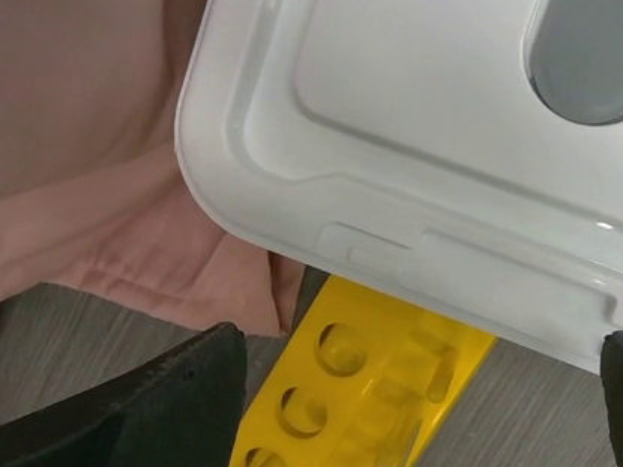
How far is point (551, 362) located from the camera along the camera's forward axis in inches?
12.46

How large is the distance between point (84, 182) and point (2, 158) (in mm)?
104

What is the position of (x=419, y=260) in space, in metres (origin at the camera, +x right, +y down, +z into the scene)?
(0.031, 0.008, 0.184)

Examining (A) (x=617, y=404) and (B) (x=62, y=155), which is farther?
(B) (x=62, y=155)

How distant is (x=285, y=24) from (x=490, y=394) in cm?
21.9

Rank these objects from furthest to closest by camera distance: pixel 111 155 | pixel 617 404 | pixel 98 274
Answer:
pixel 98 274
pixel 111 155
pixel 617 404

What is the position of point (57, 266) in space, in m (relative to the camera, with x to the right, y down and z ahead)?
(-0.125, 0.017, 0.353)

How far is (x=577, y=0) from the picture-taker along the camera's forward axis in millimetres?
160

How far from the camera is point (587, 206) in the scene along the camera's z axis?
0.163 m

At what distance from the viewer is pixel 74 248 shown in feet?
1.099

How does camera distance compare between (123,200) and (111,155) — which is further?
(123,200)

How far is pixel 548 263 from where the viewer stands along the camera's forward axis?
0.166 meters

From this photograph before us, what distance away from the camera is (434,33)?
17.4cm

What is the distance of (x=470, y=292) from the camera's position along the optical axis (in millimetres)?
178

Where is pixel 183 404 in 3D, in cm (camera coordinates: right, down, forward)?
(-2.1, 3.0, 11.6)

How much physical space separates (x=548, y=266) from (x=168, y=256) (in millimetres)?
245

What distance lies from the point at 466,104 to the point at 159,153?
13.7cm

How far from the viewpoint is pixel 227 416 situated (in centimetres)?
14.0

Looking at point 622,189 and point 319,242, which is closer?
point 622,189

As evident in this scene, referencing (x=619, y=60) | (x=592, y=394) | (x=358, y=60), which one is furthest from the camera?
(x=592, y=394)

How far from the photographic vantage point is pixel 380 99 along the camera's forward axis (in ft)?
0.593

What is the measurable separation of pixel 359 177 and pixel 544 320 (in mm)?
66

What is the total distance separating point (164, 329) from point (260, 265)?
0.086 m
